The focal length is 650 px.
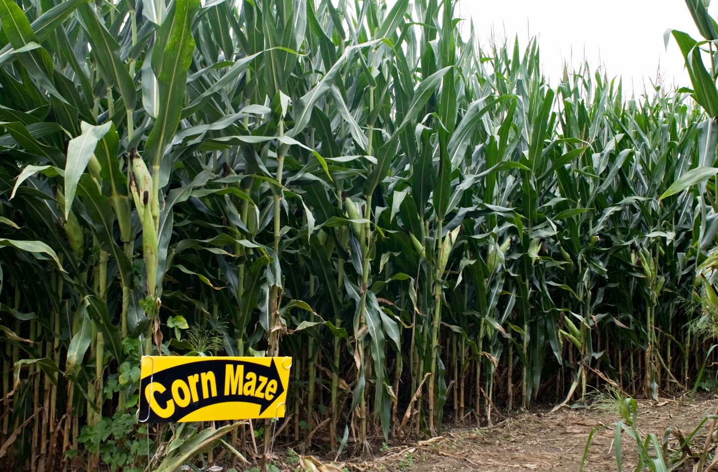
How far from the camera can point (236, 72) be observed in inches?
92.9

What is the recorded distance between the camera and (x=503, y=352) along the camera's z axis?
448 cm

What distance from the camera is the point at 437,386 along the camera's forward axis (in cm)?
350

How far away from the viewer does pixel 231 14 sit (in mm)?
2614

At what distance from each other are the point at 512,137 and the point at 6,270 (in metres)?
2.88

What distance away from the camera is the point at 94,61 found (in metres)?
2.42

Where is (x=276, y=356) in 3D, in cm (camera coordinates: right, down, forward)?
(-32, 47, 254)

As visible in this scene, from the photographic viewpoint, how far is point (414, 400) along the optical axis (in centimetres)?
328

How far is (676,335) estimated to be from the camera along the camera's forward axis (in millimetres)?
5369

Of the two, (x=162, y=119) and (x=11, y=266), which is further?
(x=11, y=266)

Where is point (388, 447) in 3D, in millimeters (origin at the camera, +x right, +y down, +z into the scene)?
(145, 1043, 3216)

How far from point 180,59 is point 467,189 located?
1.92 m

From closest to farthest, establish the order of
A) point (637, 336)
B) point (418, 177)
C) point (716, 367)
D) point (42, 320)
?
point (42, 320) → point (418, 177) → point (637, 336) → point (716, 367)

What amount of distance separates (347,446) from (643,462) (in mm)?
1375

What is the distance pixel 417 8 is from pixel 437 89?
474 millimetres

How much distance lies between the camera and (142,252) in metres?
2.50

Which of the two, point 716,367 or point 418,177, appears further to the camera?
point 716,367

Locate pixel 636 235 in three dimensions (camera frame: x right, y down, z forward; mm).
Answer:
(1990, -4, 4604)

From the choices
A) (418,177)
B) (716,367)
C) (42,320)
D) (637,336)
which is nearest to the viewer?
(42,320)

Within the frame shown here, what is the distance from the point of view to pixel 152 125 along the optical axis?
7.71 feet

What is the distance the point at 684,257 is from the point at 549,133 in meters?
1.49

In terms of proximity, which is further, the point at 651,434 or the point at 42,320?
the point at 42,320

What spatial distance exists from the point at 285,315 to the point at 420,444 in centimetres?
104
